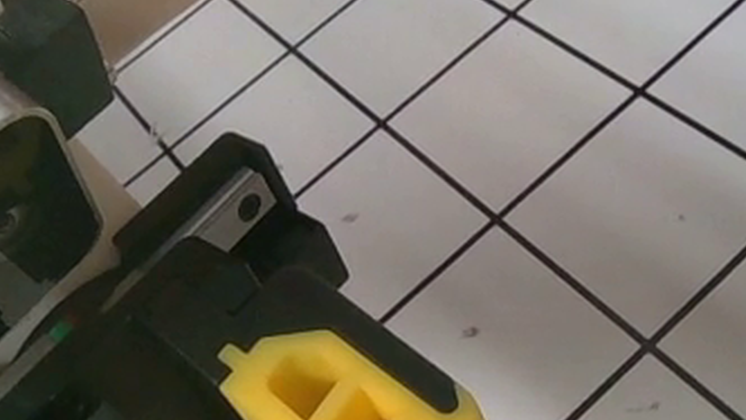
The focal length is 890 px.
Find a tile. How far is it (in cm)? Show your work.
Position in the image: (657, 205)
Endpoints: (578, 277), (715, 144)
Size in the image = sqrt((715 - 578)^2 + (277 - 144)^2) = 191 px
Physical size: about 9.3 cm
Distance from the camera = focal length * physical size / size in the image = 890 * 9.3 / 191 = 43.3 cm
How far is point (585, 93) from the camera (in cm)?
46.4
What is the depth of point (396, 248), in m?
0.447
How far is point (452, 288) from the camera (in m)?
0.423
